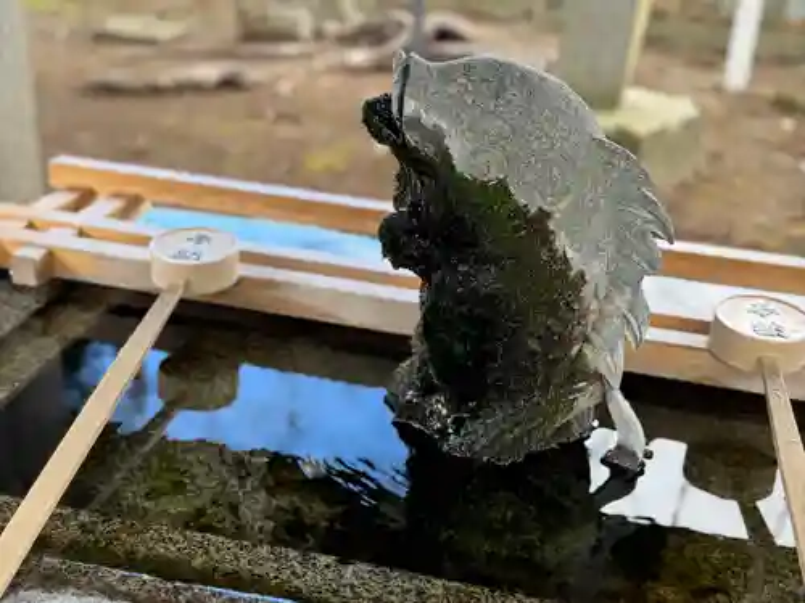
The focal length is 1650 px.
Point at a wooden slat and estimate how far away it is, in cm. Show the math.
Position in the image: (219, 193)
Opposite edges: (49, 171), (387, 213)
Size in pixels = √((387 - 49)² + (213 - 171)²) = 341 px
Real size ≈ 38.4 cm
Distance = focal length · real size / size in pixels = 1650 · 38.4 / 341 = 185.8 cm
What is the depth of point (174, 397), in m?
1.57
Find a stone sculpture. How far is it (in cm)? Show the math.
Position in the image: (514, 256)
Opposite edges: (478, 57), (546, 446)
Size in pixels = √((546 - 478)² + (446 - 57)²) = 395 px
Real size ≈ 33.6 cm
Distance = focal length · real size / size in pixels = 1650 · 33.6 / 395 = 140.4 cm
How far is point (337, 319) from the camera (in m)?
1.68
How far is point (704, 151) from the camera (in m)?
2.43
